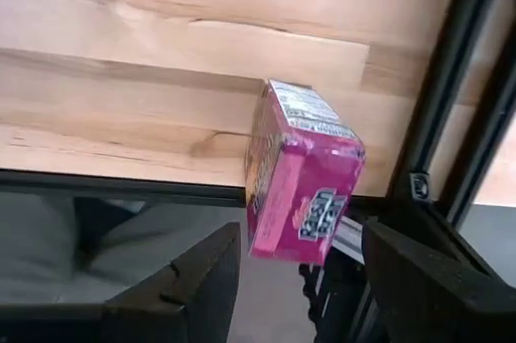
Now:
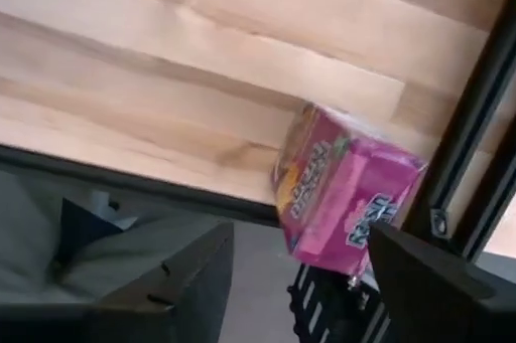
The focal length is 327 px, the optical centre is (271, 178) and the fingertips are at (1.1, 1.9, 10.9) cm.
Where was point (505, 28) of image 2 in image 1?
out of view
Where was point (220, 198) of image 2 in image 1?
[197, 188]
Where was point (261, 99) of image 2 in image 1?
[219, 86]
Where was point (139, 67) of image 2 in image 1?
[87, 73]
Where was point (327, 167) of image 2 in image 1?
[270, 165]
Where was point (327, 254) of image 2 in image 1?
[282, 251]
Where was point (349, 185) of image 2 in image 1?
[289, 185]
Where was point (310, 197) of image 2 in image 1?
[263, 194]
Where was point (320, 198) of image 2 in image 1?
[265, 199]
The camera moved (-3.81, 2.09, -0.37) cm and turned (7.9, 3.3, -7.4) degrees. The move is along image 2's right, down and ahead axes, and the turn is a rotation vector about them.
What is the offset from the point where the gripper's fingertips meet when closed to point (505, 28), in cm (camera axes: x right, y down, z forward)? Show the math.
Match in image 1: out of view, so can't triangulate
Depth ≈ 24.0 cm
Right of the camera ≈ 17.4 cm
Down from the camera ≈ -11.2 cm
From the fingertips = (right, down, depth) - fingertips = (17.4, -11.2, 24.0) - (1.1, 1.9, 10.9) = (16.3, -13.1, 13.1) cm
Is that point where the fingertips would close? no
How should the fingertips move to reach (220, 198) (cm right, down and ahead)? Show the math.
Match in image 1: (197, 188)
Lens distortion: small
Without the rotation = (197, 188) rotated by (-7.9, -3.3, 7.4) degrees = (172, 223)
Shift in x = 172 - 220 = -48 px
Pixels from centre = 172 - 271 = -99 px
Depth = (focal length × move right - pixels from centre × move ahead) / shift = (327 × (-3.81) - (-99) × (-0.37)) / (-48) = (-1245.87 - 36.63) / (-48) = -1282.5 / (-48) = 26.7 cm
Right of the camera = (x - centre x) × depth / focal length = (220 - 271) × 26.7 / 327 = -4.2 cm
Down from the camera = (y - centre y) × depth / focal length = (198 - 178) × 26.7 / 327 = 1.6 cm
From the fingertips = (right, down, depth) - fingertips = (-4.2, 1.6, 26.7) - (1.1, 1.9, 10.9) = (-5.3, -0.3, 15.8) cm
Is that point where the fingertips would close? no
